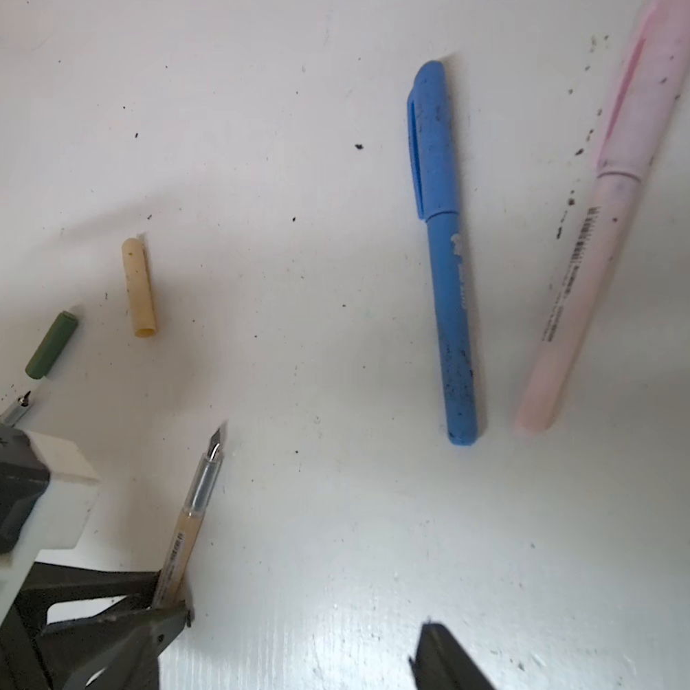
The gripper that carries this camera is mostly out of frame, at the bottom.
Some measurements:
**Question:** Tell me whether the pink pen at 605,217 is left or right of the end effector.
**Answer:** right

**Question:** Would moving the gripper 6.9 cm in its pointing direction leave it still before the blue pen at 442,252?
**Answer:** yes

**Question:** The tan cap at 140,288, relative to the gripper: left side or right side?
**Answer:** left

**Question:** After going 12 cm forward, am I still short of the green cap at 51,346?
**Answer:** yes

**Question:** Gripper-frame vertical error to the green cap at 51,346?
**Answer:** down: 3.3 cm

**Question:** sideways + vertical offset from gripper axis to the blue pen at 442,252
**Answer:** right: 5.9 cm and up: 5.3 cm

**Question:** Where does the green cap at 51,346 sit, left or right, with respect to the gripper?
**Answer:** left

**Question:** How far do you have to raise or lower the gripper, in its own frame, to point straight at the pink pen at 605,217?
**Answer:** up: 6.7 cm

